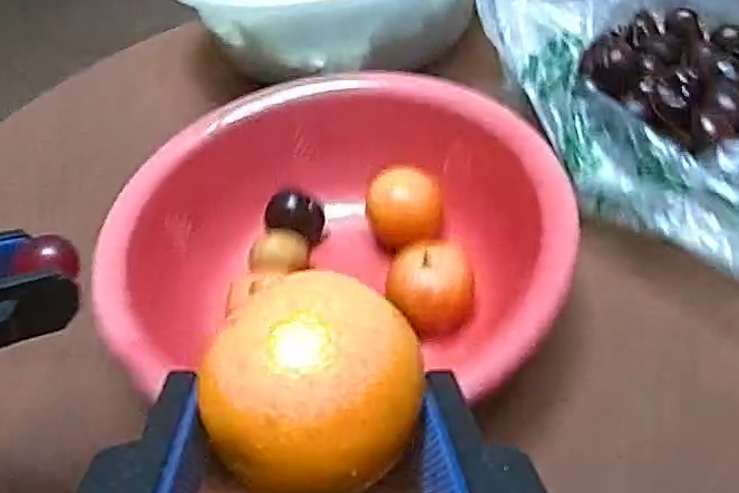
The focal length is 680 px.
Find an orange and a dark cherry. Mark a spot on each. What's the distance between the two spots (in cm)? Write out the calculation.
Orange: at (314, 371), depth ≈ 10.3 cm
Dark cherry: at (295, 211), depth ≈ 32.0 cm
Difference across the image ≈ 2.7 cm
Depth difference = 32.0 - 10.3 = 21.7 cm
Straight-line distance = sqrt(difference across the image^2 + depth difference^2) = sqrt(2.7^2 + 21.7^2) = 21.9 cm
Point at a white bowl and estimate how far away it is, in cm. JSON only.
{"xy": [407, 19], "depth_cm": 37.7}
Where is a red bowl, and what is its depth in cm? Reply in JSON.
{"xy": [178, 231], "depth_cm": 31.5}
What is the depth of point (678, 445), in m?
0.225
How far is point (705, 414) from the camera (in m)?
0.231
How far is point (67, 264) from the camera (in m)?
0.195
